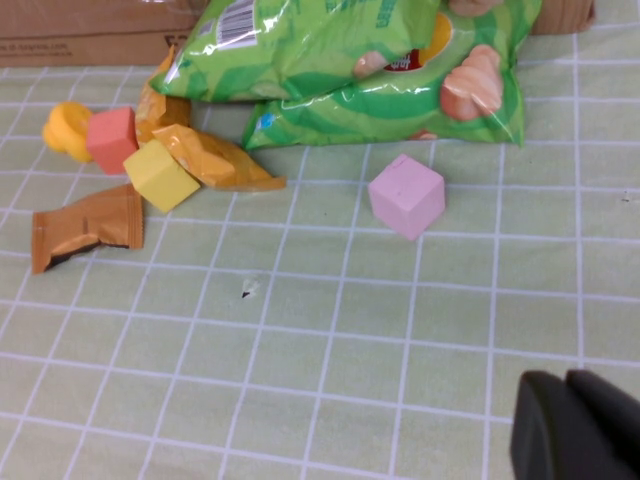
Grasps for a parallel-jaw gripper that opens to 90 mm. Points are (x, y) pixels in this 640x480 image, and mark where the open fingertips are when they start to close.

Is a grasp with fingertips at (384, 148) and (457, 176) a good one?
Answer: No

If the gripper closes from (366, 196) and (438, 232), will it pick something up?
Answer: Yes

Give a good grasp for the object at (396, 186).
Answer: [[366, 200], [451, 213]]

